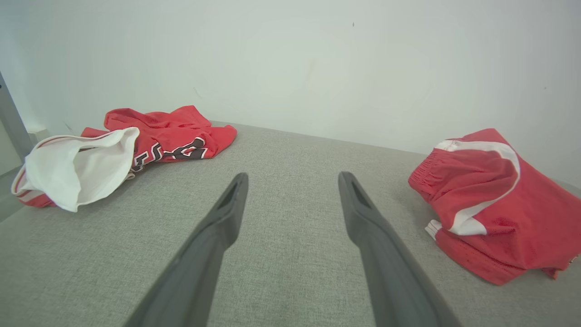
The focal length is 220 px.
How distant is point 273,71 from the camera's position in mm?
604

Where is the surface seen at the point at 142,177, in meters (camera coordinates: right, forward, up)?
(-0.200, 0.290, -0.006)

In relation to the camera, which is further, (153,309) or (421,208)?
(421,208)

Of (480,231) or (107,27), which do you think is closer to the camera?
(480,231)

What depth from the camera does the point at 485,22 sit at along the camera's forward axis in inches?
19.87

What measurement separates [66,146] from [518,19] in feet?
3.071

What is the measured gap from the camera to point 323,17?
1.751 ft

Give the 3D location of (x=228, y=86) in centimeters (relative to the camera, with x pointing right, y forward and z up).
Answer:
(-18.1, 63.2, 25.3)

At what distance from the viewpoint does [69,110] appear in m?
0.703

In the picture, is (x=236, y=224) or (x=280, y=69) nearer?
(x=236, y=224)

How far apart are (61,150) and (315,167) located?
33.0cm

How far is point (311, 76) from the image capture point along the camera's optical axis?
60.2cm

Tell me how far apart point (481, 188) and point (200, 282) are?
0.266 metres

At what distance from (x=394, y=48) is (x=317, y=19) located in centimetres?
21.1

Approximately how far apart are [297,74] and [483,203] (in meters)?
0.524

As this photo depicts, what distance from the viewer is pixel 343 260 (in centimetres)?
22.3

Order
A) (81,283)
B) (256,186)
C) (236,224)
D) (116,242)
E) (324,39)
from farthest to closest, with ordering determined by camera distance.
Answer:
(324,39), (256,186), (116,242), (81,283), (236,224)

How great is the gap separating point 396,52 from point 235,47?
42.8 centimetres

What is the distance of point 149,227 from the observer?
8.99 inches

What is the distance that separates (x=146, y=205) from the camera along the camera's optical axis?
0.829 ft

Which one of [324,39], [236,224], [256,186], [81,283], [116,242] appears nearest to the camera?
[236,224]

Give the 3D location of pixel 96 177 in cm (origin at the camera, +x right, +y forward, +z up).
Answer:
(-22.2, 24.1, -0.5)

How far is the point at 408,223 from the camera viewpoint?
0.273 metres
